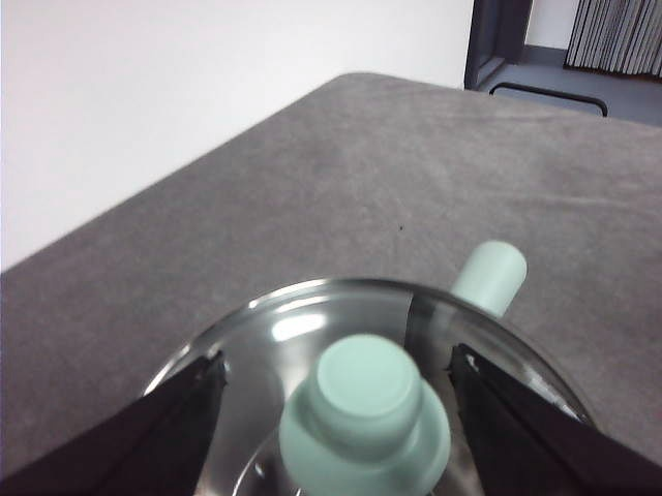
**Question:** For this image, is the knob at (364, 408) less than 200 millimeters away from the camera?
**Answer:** Yes.

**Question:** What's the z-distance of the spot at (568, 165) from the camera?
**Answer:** ~56 centimeters.

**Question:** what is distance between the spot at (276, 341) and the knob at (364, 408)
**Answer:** ~10 centimeters.

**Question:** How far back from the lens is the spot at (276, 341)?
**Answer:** ~21 centimeters.

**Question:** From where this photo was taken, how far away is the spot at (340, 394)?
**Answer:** ~12 centimeters.

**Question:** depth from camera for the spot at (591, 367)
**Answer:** ~34 centimeters.

